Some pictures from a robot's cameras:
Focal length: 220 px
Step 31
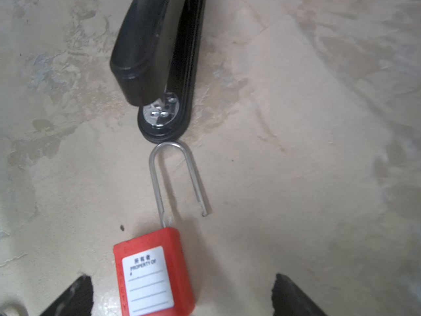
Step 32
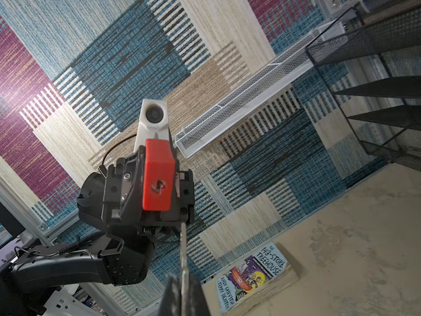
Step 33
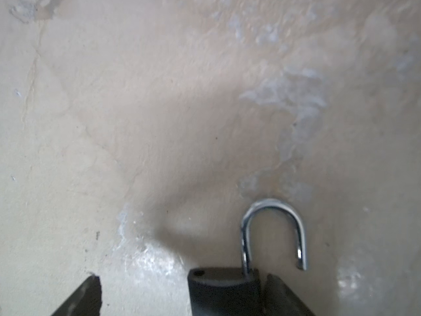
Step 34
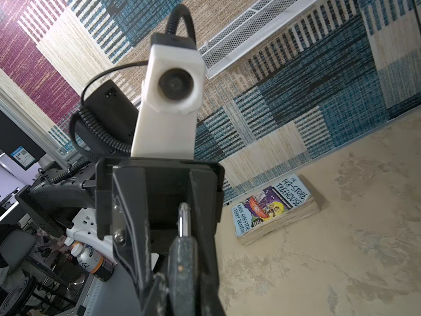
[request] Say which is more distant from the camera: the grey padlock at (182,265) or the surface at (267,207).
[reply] The surface at (267,207).
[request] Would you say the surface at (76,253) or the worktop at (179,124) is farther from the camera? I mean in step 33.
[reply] The surface at (76,253).
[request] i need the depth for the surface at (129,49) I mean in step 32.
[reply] About 580 millimeters.
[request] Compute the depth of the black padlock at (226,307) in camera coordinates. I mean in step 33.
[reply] About 92 millimeters.
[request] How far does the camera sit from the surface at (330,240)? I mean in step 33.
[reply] About 95 millimeters.
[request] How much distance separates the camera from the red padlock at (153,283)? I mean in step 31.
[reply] About 119 millimeters.
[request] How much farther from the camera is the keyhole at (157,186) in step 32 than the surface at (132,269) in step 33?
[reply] 38 millimeters.
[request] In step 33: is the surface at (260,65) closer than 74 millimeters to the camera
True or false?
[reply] False.
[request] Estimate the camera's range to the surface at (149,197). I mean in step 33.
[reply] About 113 millimeters.
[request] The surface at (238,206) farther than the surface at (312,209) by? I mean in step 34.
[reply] About 122 millimeters.
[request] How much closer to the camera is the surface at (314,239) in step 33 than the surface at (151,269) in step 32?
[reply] 649 millimeters.
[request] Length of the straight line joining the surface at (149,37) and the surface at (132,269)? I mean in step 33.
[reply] About 115 millimeters.
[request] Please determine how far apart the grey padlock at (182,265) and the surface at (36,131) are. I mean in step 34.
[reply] About 766 millimeters.
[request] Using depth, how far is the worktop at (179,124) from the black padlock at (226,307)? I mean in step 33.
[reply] About 78 millimeters.
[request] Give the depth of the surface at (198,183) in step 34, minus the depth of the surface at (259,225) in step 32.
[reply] -589 millimeters.
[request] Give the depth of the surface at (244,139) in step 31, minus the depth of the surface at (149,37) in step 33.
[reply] 51 millimeters.
